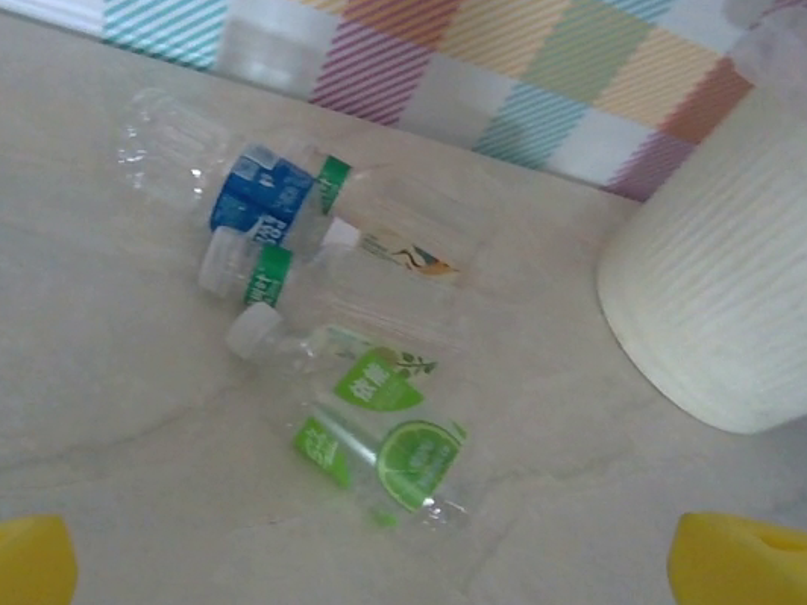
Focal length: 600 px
Input: The gripper tips — how far from the blue label at 254,199 (inches)? Reply in plain English.
Output: It's 11.6 inches.
Input: If I wanted my jaws lined up with the bin at 747,282, how far would I slide sideways (inches)? Reply in plain English.
Output: About 10.5 inches to the right, I think.
Input: In gripper-forward terms, how far away is the bin at 747,282 from the tips (inches)? Reply in plain English.
Output: 12.4 inches.
